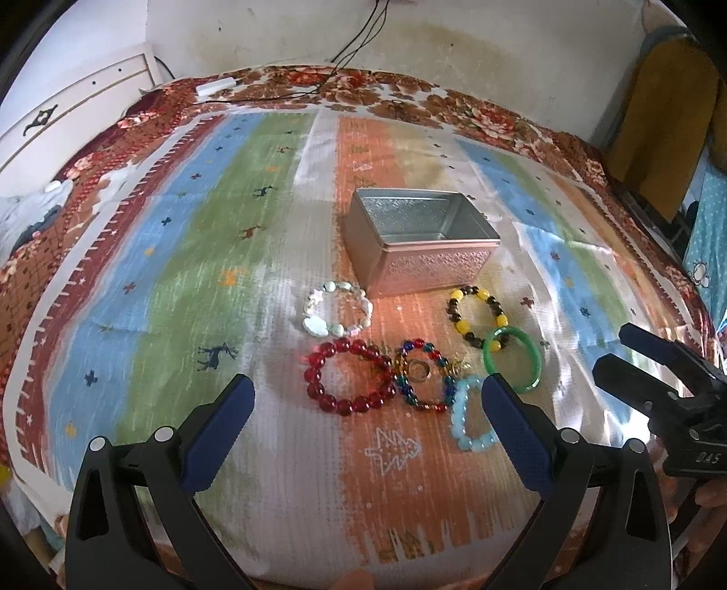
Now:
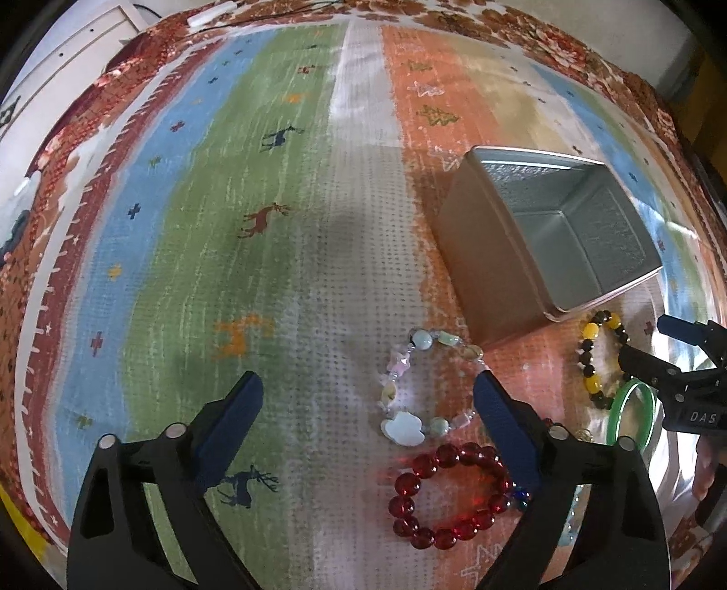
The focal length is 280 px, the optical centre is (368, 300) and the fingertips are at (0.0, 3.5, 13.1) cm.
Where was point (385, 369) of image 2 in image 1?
[308, 298]
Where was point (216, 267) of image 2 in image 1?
[223, 249]
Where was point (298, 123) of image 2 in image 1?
[274, 184]
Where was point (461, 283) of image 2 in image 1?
[356, 265]
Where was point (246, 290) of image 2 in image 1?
[238, 259]
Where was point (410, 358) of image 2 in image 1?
[322, 295]
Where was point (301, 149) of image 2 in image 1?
[275, 198]
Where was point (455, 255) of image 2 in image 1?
[353, 251]
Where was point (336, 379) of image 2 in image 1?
[280, 298]
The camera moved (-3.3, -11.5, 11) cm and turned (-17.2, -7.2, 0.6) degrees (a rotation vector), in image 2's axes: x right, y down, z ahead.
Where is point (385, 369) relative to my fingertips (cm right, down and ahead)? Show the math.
In image 1: (308, 298)
Lens distortion: small
With the camera's turn undone = (308, 298) rotated by (17.2, 7.2, -0.6) degrees = (342, 212)
Disparity in y = 212 - 369 = -157 px
Pixels from centre = 212 - 300 = -88 px
Depth = (focal length × move down - pixels from centre × move ahead) / disparity = (280 × (-11.5) - (-88) × 11) / (-157) = (-3220 - (-968)) / (-157) = -2252 / (-157) = 14.3 cm
Right of the camera = (x - centre x) × depth / focal length = (385 - 368) × 14.3 / 280 = 0.9 cm
Down from the camera = (y - centre y) × depth / focal length = (369 - 300) × 14.3 / 280 = 3.5 cm
Offset = (right, down, depth) - fingertips = (0.9, 3.5, 14.3) - (0.0, 3.5, 13.1) = (0.9, 0.0, 1.2) cm
Would closing now pinch that exact spot? maybe
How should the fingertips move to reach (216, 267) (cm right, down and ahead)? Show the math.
In image 1: (223, 249)
Lens distortion: large, but it mostly cancels out here
With the camera's turn undone = (223, 249) rotated by (17.2, 7.2, -0.6) degrees = (252, 162)
Disparity in y = 162 - 267 = -105 px
Pixels from centre = 162 - 300 = -138 px
Depth = (focal length × move down - pixels from centre × move ahead) / disparity = (280 × (-11.5) - (-138) × 11) / (-105) = (-3220 - (-1518)) / (-105) = -1702 / (-105) = 16.2 cm
Right of the camera ≈ -9.9 cm
Down from the camera ≈ -2.1 cm
Offset = (right, down, depth) - fingertips = (-9.9, -2.1, 16.2) - (0.0, 3.5, 13.1) = (-9.9, -5.6, 3.1) cm
Would closing now pinch that exact spot? no
